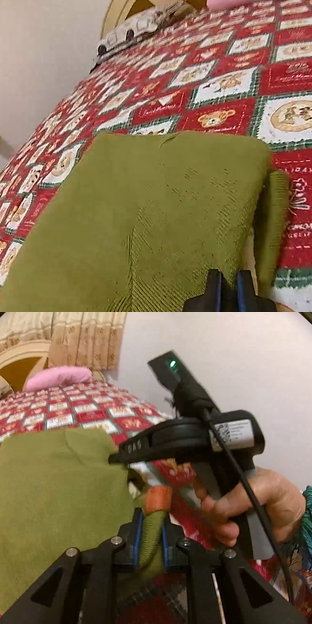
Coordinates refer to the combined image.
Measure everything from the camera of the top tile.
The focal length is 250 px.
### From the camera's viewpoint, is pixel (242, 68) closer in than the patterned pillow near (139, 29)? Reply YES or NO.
YES

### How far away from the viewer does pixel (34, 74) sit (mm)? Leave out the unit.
1949

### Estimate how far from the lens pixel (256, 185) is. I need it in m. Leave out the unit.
0.124

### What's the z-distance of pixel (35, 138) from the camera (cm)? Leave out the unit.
97.0

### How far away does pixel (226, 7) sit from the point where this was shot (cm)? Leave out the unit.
88.0

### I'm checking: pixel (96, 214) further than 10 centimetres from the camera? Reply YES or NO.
YES

